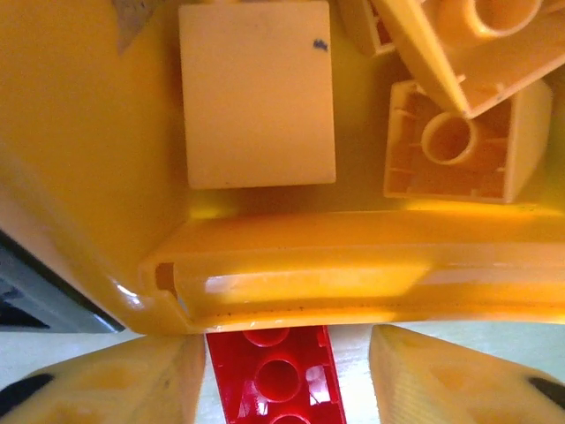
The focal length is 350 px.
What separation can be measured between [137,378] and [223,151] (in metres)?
0.05

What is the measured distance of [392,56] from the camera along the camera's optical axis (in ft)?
0.34

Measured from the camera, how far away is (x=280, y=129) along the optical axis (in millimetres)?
73

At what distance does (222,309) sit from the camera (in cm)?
7.0

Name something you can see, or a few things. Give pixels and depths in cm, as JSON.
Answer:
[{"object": "orange-yellow bin", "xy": [353, 283], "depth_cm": 6.8}]

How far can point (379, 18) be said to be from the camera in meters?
0.08

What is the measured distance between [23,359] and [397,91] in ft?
0.48

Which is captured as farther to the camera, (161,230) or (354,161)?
(354,161)

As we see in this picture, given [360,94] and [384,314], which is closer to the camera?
[384,314]

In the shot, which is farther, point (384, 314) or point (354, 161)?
point (354, 161)

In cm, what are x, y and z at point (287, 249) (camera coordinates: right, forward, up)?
(0.1, 6.7, -0.7)

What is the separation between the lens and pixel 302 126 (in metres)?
0.07

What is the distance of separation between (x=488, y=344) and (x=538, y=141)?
6.7 centimetres

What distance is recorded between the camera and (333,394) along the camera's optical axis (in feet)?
0.31

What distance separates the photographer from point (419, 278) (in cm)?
6.8

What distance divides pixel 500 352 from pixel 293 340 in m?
0.07

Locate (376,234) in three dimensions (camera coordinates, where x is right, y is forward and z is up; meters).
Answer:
(0.020, 0.075, -0.005)

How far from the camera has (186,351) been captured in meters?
0.08
